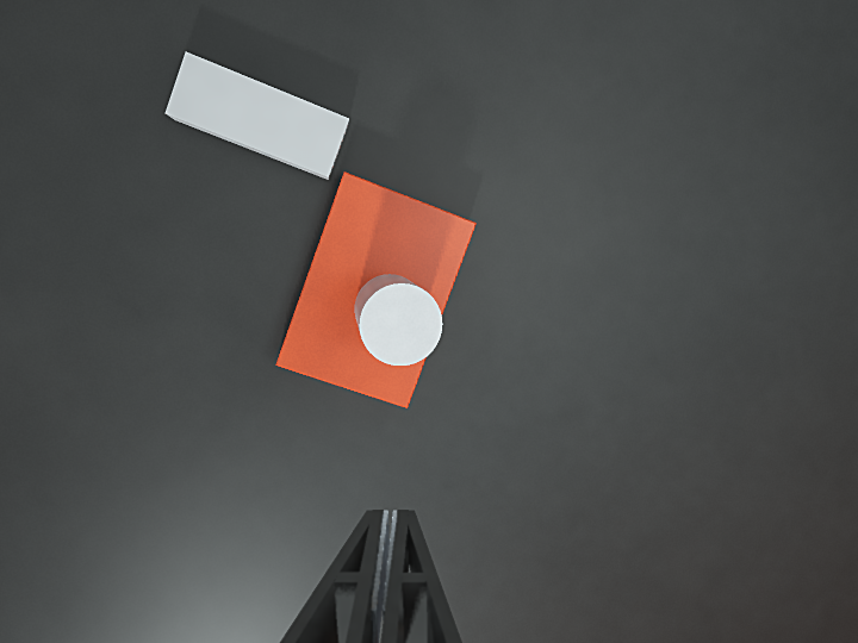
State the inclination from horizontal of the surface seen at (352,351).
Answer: about 0°
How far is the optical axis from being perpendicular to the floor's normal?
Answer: about 78°
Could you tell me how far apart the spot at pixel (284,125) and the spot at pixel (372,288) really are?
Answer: about 71 millimetres
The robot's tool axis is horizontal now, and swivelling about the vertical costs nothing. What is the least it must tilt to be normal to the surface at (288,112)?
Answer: about 90°
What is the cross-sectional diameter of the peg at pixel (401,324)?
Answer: about 27 millimetres
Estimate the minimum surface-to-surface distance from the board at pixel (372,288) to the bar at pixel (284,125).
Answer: about 5 millimetres
